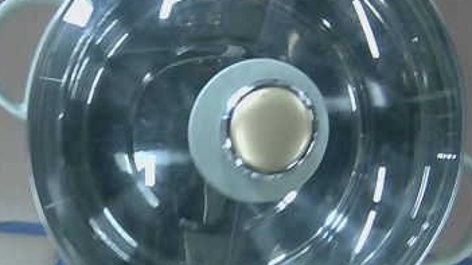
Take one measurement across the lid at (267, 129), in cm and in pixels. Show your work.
Physical size ≈ 23.3 cm
Endpoints: (28, 129), (461, 129)
Size in pixels = 461 − 28 = 433 px
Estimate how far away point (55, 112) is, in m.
0.340
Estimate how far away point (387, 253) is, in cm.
35.5
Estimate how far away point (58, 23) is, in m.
0.327
